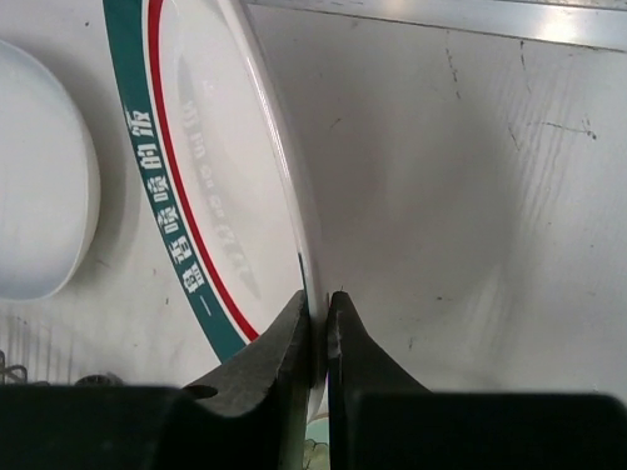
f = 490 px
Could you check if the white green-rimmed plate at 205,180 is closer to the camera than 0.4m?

Yes.

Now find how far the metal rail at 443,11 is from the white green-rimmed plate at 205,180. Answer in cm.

13.8

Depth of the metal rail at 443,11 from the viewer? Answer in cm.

23.2

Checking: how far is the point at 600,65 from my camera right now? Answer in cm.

18.6

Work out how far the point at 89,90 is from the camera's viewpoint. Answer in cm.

35.6

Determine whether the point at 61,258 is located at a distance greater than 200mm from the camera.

Yes.

